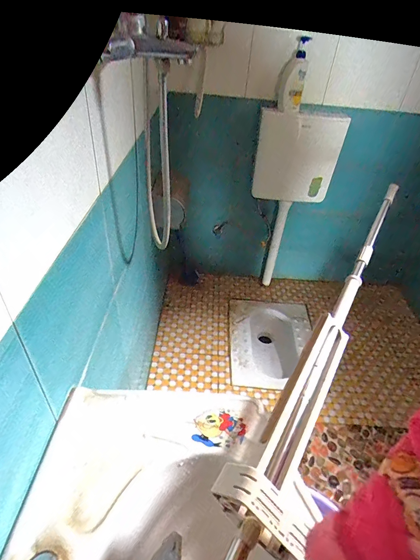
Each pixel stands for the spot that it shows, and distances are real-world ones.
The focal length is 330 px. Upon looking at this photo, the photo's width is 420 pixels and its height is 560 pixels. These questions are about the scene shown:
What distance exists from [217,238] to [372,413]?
3.962 feet

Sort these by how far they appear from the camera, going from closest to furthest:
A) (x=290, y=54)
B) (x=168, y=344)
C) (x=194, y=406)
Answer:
1. (x=194, y=406)
2. (x=290, y=54)
3. (x=168, y=344)

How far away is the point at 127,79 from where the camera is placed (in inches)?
30.25

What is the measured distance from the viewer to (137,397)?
0.544m

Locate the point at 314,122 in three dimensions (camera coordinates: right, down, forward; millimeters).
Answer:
(473, -715, 1505)

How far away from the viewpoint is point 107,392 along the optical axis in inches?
21.92

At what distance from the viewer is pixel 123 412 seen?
519mm

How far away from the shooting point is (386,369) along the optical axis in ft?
5.183

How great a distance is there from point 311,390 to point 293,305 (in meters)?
1.378

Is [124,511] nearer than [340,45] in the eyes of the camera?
Yes

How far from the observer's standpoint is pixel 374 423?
4.388 ft

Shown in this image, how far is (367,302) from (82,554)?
5.905 ft

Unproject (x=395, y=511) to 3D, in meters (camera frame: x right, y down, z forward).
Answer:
(0.134, 0.168, 0.240)

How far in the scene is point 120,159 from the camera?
2.476 ft

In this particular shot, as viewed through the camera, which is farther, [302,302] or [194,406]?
[302,302]

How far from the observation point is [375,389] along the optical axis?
148.3 cm

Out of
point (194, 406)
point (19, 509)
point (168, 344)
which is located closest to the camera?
point (19, 509)

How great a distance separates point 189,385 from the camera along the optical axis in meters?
1.405

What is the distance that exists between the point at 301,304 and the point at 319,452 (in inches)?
33.05

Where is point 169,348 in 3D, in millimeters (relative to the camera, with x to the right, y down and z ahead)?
(-187, 318, 1551)

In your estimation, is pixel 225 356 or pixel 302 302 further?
pixel 302 302

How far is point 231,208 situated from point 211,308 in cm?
56.9

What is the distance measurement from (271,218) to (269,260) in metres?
0.304
